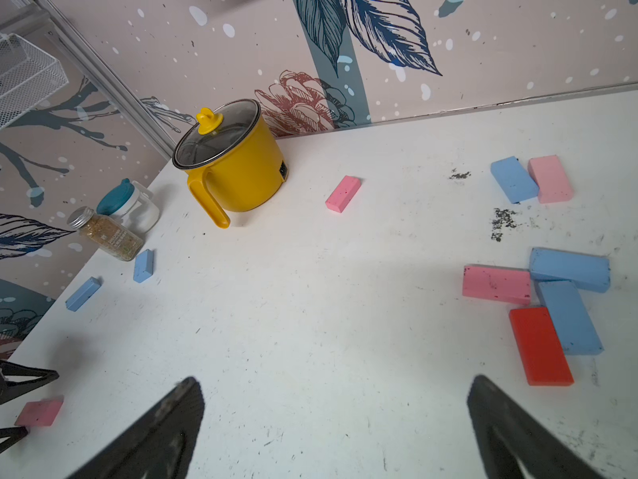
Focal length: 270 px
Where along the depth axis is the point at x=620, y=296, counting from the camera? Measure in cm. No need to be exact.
23
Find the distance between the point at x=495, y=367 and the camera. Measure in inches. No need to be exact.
10
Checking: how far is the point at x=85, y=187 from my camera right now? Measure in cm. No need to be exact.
70
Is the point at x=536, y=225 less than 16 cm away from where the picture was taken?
No
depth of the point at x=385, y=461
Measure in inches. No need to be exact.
9
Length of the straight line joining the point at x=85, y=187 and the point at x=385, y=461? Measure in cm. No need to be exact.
84
